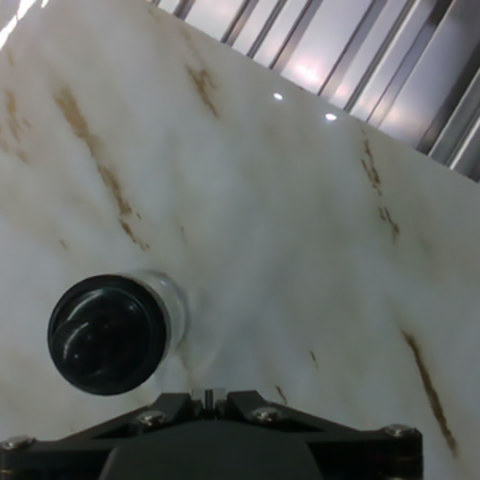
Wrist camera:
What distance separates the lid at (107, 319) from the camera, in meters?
0.301 m
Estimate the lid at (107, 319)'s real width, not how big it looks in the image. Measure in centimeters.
6.0 cm
